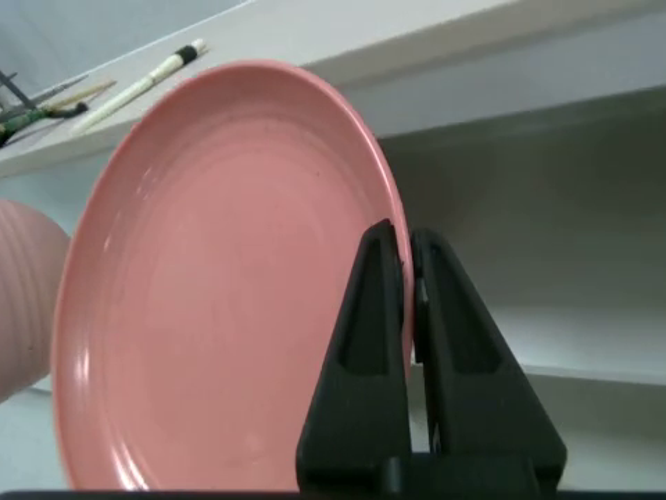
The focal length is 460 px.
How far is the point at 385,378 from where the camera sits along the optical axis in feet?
0.252

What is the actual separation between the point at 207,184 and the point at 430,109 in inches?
7.36

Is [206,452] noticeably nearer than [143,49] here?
Yes

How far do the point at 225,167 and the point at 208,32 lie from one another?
71.0 cm

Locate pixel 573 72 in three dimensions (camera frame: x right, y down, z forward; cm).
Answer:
(14.1, -10.4, 25.2)

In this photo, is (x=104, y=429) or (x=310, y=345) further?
(x=104, y=429)

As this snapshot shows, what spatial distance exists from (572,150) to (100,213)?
70.4cm

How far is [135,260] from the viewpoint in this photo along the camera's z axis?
0.190m

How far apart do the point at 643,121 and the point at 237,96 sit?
2.405 feet

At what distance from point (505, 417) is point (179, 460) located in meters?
0.134

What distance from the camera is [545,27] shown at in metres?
0.228

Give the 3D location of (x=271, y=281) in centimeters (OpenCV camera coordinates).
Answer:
(-2.1, 1.1, 15.8)

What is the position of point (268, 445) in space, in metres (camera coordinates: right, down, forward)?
(-0.020, 0.062, 0.146)

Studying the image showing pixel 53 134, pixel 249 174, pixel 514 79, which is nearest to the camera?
pixel 249 174

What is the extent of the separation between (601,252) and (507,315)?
14.5cm

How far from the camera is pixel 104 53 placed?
3.900ft

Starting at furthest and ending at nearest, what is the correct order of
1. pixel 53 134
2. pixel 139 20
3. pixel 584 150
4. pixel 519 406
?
pixel 139 20
pixel 584 150
pixel 53 134
pixel 519 406

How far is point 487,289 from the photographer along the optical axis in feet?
1.867

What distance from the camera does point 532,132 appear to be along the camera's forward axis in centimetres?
76.3

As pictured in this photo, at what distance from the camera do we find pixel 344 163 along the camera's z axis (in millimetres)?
139

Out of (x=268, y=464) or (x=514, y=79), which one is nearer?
(x=268, y=464)

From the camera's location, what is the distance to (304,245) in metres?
0.151

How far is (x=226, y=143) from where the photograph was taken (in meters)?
0.170
